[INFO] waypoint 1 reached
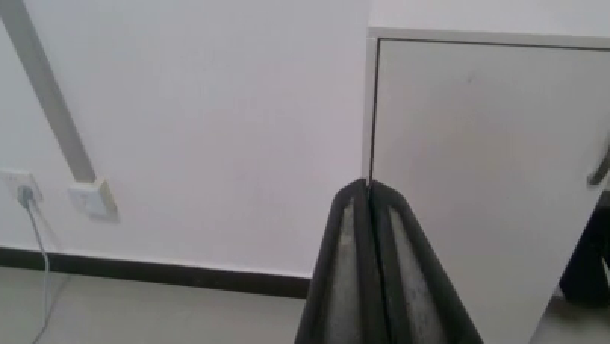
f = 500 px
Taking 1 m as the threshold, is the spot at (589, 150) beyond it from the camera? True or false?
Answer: False.
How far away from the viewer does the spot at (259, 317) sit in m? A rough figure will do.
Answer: Looks like 1.05 m.
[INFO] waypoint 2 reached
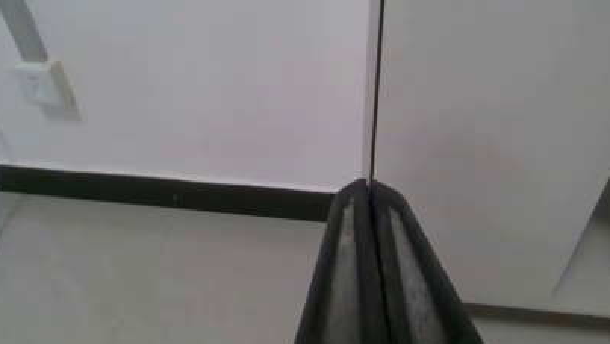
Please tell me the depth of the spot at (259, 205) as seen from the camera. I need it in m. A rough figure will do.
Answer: 0.92 m from the camera.
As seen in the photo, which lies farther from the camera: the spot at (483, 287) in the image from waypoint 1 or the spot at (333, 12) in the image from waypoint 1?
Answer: The spot at (333, 12) in the image from waypoint 1 is farther.
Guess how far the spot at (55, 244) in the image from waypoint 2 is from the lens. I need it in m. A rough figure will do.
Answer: I'd estimate 0.91 m.
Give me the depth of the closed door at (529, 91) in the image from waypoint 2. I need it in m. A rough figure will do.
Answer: The camera is 0.43 m from the closed door at (529, 91) in the image from waypoint 2.
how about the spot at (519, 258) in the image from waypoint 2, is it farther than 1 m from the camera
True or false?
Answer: False.
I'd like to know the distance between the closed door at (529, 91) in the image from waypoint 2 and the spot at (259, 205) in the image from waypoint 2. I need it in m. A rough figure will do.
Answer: Just about 0.57 m.
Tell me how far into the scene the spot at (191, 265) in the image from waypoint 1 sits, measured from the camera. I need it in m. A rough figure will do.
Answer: Looks like 1.08 m.
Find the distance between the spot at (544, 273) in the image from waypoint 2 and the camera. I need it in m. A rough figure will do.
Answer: Its depth is about 0.57 m.
